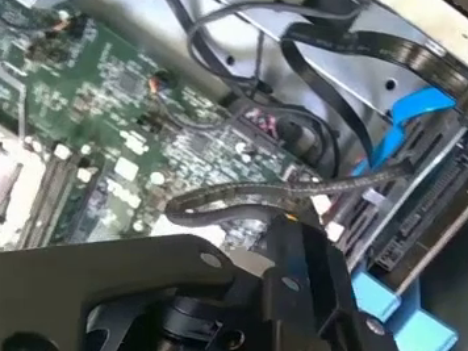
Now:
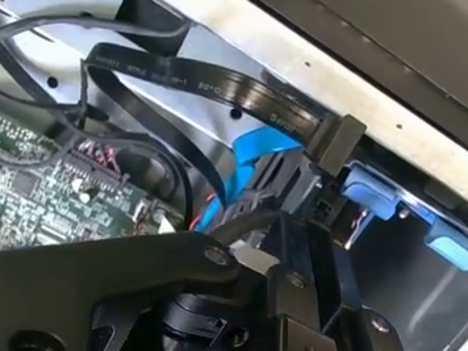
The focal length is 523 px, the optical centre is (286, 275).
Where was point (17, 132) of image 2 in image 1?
[199, 100]
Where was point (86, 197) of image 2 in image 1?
[247, 158]
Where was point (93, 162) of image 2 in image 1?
[256, 128]
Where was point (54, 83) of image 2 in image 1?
[231, 61]
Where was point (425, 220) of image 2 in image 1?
out of view
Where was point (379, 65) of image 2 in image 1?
out of view
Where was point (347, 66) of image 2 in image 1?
out of view
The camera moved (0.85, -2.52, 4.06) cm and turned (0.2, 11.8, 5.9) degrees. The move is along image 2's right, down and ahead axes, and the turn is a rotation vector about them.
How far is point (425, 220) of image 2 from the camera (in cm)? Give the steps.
In image 1: out of view, so can't triangulate
Depth by eye ≈ 17.2 cm
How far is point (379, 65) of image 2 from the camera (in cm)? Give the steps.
In image 1: out of view, so can't triangulate
Depth by eye ≈ 12.8 cm
